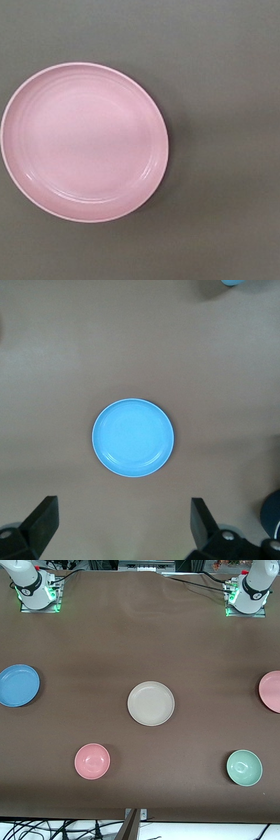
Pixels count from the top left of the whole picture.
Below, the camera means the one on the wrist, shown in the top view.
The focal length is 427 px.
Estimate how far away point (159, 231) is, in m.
0.57
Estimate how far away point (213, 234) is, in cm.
58.0
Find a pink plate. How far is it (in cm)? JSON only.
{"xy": [83, 143], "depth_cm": 52.9}
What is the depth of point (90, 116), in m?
0.52
